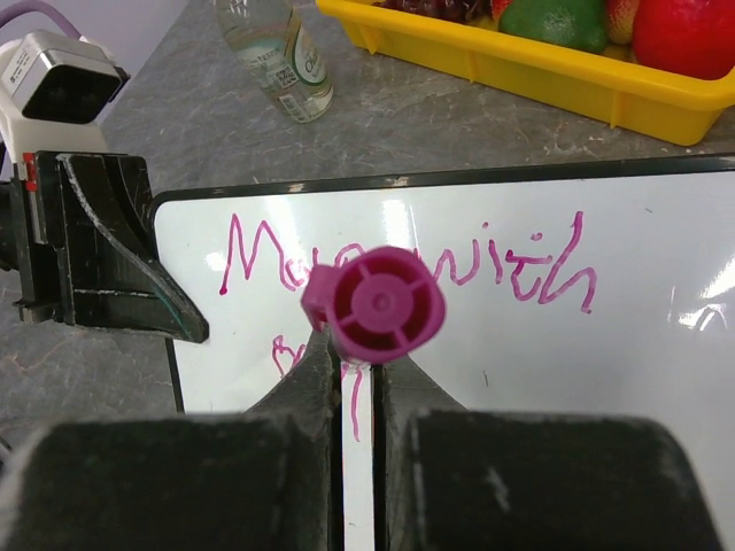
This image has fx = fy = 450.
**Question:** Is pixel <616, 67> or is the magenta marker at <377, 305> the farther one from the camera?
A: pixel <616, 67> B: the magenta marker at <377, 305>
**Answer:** A

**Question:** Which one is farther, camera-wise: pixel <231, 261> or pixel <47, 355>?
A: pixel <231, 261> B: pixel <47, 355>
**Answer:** B

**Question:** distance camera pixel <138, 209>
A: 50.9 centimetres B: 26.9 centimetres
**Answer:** B

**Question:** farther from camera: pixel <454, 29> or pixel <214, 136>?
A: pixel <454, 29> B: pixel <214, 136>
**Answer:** B

